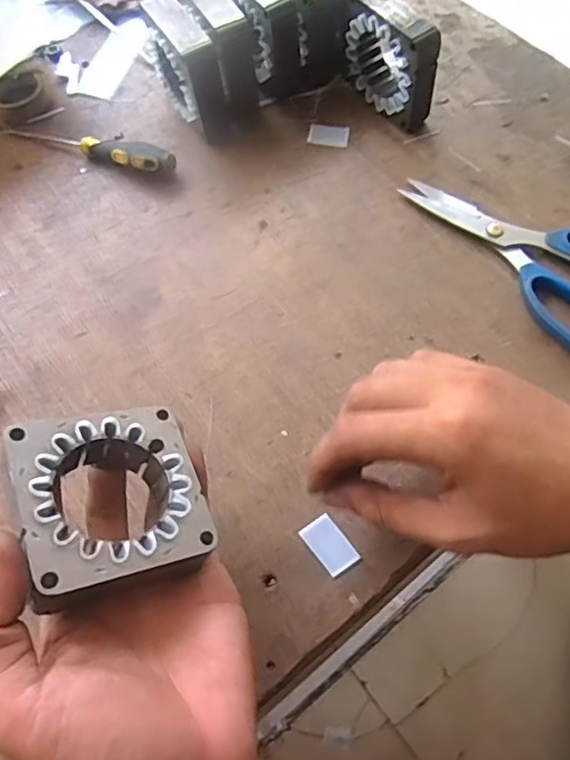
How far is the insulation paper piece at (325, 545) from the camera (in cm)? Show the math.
Edge pixels: (310, 522), (348, 570)
Real span ≈ 3.2 cm
Span in the image = √((348 − 310)² + (570 − 522)²) = 61 px
Focal length ≈ 610 px
Distance = focal length × real span / span in the image = 610 × 3.2 / 61 = 32.0 cm
